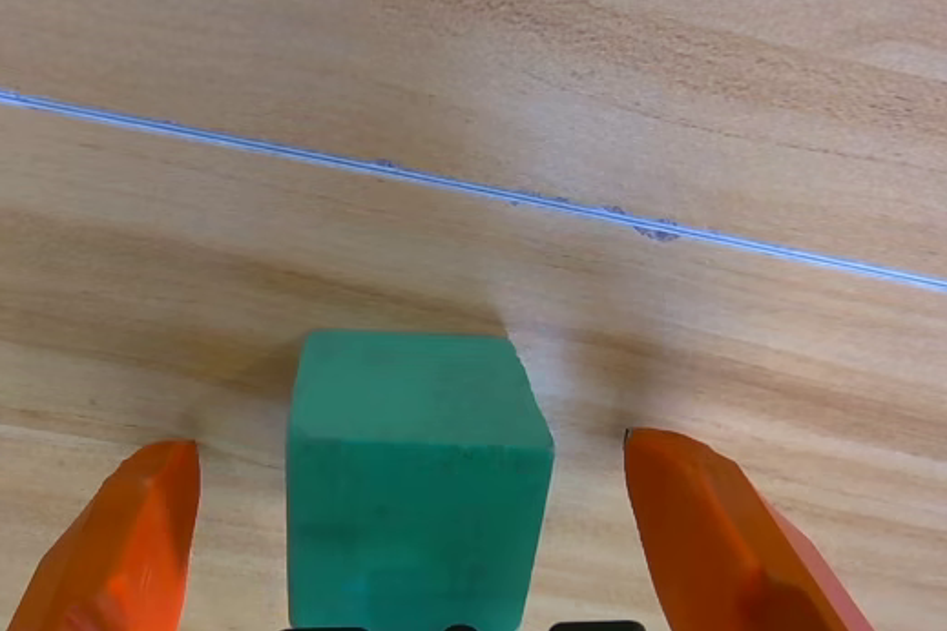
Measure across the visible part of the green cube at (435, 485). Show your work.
Physical span ≈ 3.9 cm
Edges: (287, 480), (548, 489)
Span in the image = sqrt((548 - 287)^2 + (489 - 480)^2) = 261 px
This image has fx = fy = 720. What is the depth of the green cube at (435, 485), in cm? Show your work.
Distance from the camera = focal length * physical span / span in the image = 720 * 3.9 / 261 = 10.8 cm
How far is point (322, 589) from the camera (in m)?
0.12
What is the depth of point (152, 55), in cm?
11.6
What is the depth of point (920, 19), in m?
0.11
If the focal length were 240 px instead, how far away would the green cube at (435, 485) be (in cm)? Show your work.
Distance from the camera = focal length * physical span / span in the image = 240 * 3.9 / 261 = 3.6 cm
